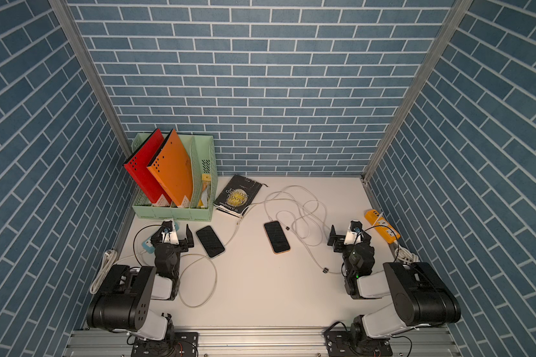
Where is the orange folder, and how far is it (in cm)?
(174, 158), 98.4 cm
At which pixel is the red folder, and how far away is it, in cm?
(135, 166), 87.6 cm
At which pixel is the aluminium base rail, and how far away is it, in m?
(411, 345), 0.680 m
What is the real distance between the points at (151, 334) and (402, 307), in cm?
56.3
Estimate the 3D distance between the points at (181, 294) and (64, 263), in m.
0.383
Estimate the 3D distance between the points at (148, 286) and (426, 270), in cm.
59.1
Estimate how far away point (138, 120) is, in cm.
102.3
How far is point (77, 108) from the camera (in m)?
0.808
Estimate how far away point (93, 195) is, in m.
0.883
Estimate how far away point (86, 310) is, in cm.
85.0
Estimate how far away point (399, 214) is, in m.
1.028
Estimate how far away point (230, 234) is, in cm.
100.8
